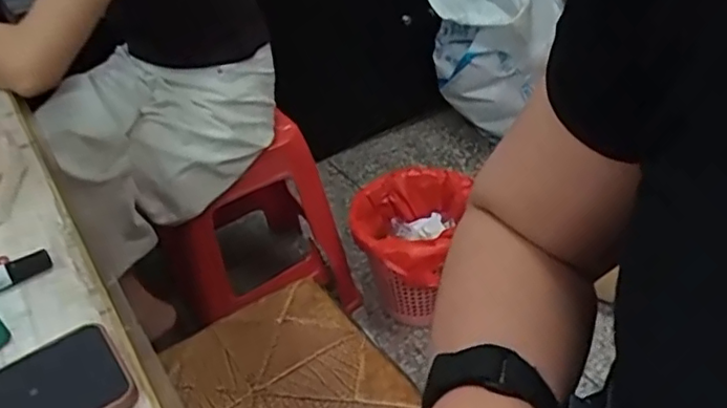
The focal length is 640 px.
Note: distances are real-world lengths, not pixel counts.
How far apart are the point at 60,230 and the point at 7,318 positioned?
0.091 meters

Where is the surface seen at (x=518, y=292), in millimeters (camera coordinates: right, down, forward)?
(85, 48, 352)

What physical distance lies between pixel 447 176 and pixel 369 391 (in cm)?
62.2

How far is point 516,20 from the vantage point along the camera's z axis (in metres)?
1.585

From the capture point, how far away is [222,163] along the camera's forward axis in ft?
3.605

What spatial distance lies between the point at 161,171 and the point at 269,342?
1.267 ft

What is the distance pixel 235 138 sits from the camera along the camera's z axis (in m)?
1.090

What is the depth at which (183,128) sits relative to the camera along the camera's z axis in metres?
1.059

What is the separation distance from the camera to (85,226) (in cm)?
97.6

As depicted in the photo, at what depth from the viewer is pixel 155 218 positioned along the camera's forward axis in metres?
1.072

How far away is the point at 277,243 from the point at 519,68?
769 mm

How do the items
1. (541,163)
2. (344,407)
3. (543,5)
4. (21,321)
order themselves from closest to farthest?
(541,163) → (21,321) → (344,407) → (543,5)

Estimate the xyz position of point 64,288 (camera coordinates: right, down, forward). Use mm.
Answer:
(-219, 62, 481)

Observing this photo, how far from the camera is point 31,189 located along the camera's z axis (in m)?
0.599

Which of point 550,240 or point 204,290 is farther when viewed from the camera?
point 204,290

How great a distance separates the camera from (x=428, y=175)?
4.491 feet

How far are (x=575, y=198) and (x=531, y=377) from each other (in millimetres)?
100

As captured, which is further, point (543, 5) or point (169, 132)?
point (543, 5)

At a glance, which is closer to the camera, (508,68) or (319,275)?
(319,275)

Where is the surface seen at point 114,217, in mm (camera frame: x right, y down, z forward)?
(-386, 21, 1015)

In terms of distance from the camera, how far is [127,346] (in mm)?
429

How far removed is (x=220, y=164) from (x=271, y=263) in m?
0.593

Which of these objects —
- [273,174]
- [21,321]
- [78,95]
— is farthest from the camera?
[273,174]
